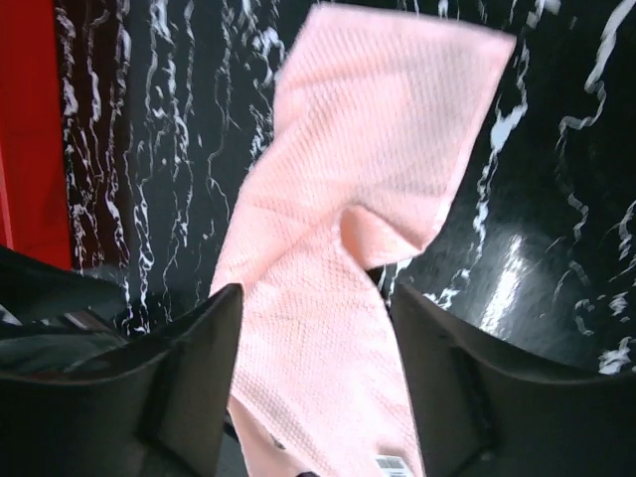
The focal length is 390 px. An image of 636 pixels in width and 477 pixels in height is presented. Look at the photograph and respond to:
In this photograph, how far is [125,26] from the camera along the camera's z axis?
0.38 meters

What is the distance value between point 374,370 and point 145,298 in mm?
308

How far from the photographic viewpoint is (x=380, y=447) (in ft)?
1.14

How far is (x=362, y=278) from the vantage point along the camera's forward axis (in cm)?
30.3

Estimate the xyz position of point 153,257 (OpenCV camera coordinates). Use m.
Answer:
(-0.197, 0.018, 0.454)

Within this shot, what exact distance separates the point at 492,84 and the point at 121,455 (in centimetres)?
25.5

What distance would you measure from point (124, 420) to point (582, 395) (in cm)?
6.5

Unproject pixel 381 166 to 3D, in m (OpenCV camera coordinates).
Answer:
(0.043, -0.055, 0.281)

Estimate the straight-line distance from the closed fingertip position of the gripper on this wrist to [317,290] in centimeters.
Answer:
17.6

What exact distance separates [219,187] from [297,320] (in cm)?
14.6

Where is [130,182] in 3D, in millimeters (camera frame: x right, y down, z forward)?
(-218, -69, 441)

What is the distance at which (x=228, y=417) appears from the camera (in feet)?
1.47

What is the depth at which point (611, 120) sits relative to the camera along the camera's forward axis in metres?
0.21

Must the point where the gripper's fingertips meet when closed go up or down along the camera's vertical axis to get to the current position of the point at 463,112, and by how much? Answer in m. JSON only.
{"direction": "up", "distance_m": 0.102}

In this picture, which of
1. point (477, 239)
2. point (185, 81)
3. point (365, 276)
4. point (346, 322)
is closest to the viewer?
point (477, 239)

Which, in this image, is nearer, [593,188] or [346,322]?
[593,188]

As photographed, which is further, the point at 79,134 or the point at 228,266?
the point at 79,134

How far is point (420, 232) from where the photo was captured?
27.6 cm

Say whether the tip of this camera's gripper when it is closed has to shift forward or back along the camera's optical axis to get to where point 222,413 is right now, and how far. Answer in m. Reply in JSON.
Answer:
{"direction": "back", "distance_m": 0.030}

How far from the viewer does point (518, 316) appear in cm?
26.0

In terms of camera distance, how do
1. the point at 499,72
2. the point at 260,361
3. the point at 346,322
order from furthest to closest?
the point at 260,361 > the point at 346,322 > the point at 499,72

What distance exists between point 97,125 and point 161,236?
151mm

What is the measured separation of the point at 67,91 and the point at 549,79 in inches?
19.90

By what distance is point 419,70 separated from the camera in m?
0.25

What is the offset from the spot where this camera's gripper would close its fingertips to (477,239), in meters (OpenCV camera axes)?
(0.107, -0.021, 0.113)

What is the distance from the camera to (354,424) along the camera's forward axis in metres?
0.36

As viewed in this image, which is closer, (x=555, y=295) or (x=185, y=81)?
(x=555, y=295)
